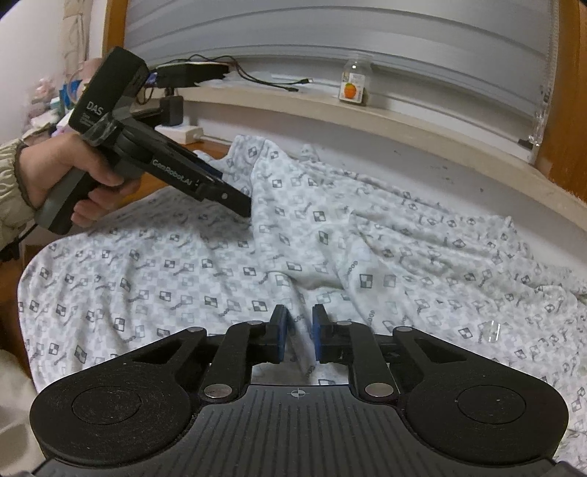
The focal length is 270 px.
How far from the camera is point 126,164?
0.186 metres

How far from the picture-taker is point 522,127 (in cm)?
28.7

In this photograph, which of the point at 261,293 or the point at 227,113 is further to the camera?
the point at 227,113

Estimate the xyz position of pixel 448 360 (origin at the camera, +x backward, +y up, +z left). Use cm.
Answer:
(-6.7, -3.3, -4.3)

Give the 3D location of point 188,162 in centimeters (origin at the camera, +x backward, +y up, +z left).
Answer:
(-19.6, 6.6, 8.9)

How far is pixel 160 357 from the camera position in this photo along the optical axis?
0.229 ft

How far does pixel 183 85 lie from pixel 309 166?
0.361 meters

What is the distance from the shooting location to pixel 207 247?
0.227 metres

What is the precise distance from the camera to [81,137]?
0.503ft

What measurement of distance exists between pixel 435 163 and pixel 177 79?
535mm

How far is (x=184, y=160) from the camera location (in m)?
0.193

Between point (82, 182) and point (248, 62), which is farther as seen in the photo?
point (248, 62)

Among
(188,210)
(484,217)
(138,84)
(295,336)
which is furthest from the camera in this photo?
(484,217)

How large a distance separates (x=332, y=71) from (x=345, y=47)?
0.186 ft

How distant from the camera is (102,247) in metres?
0.205

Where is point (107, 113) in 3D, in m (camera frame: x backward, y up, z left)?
(-0.150, 0.100, 0.147)

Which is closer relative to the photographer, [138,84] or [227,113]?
[138,84]

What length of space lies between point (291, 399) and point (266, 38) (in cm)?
59.3

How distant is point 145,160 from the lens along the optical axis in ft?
0.568

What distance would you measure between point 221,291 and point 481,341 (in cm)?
19.8

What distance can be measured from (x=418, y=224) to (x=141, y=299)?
0.271 meters

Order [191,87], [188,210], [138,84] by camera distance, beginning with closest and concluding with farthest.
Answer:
[138,84] < [188,210] < [191,87]

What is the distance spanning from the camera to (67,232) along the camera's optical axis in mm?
194
